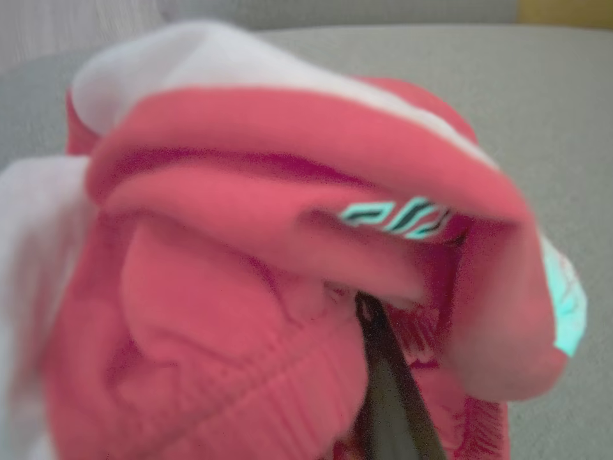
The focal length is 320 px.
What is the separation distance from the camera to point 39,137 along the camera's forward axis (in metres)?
0.255

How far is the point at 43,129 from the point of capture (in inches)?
10.07

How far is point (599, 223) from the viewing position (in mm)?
301

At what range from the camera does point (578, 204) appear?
307mm

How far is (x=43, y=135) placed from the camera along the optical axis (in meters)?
0.254

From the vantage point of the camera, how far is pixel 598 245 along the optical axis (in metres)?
0.289
